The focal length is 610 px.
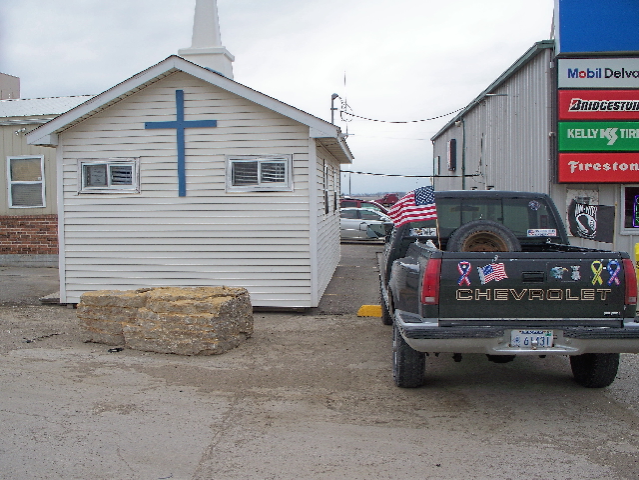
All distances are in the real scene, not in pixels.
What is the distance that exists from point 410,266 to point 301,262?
171 inches

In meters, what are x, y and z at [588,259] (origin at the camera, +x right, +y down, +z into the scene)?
(2.22, 0.16, 5.01)

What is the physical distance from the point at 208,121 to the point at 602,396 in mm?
6920

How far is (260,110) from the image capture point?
382 inches

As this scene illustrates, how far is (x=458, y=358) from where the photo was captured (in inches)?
240

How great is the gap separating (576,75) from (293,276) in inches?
239

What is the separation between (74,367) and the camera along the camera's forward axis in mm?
6711

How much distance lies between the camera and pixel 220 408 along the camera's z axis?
212 inches

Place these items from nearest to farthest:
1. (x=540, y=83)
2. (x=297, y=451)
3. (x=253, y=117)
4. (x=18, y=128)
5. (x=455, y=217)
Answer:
(x=297, y=451) → (x=455, y=217) → (x=253, y=117) → (x=540, y=83) → (x=18, y=128)

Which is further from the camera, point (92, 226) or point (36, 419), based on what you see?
point (92, 226)

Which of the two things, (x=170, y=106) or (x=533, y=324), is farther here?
(x=170, y=106)

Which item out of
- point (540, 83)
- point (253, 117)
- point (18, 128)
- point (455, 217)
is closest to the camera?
point (455, 217)

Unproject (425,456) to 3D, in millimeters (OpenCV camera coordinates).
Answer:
(755, 1535, 4320)

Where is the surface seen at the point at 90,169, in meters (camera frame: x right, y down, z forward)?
(-3.87, -1.19, 10.27)

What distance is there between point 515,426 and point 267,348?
348cm

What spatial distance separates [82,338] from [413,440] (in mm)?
5027

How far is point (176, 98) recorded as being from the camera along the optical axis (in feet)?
32.3

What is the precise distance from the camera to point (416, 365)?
18.8 feet

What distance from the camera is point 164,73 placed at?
9602mm

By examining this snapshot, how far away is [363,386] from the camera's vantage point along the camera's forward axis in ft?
19.7

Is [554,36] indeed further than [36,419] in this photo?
Yes

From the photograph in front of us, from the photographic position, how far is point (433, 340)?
504 cm

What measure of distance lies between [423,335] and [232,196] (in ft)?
18.2
